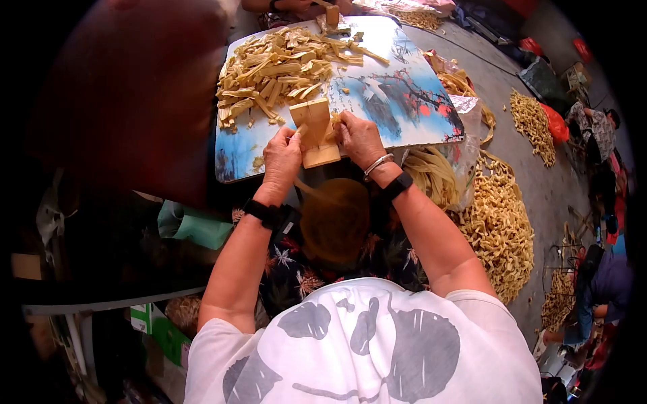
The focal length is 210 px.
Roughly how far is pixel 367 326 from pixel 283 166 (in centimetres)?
26.7

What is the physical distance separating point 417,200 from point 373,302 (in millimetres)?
169

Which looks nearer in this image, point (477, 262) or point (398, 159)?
point (477, 262)

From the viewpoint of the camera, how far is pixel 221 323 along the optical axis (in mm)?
225

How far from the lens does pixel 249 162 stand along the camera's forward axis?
0.409 meters

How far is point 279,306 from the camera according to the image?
431 millimetres

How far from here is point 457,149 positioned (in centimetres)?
53.3

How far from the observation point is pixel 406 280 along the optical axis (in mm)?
441

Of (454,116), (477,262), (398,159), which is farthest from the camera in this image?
(398,159)

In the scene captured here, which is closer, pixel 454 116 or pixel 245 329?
pixel 245 329

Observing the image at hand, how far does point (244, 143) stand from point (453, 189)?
659mm

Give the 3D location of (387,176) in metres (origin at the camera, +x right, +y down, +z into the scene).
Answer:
(0.100, -0.068, 0.311)

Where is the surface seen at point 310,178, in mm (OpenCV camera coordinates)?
(-57, -184, 899)

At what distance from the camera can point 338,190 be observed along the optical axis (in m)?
0.715

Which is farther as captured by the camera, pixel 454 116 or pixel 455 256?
pixel 454 116

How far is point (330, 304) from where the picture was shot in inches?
11.56

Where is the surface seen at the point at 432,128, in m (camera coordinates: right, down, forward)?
(0.246, -0.206, 0.387)

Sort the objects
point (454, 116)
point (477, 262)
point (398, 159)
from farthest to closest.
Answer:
1. point (398, 159)
2. point (454, 116)
3. point (477, 262)

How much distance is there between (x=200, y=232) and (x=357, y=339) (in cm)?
67.0

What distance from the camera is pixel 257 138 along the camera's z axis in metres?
0.415

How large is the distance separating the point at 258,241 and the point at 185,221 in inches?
16.17

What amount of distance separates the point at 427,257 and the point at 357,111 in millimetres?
329

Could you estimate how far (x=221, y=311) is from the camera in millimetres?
247
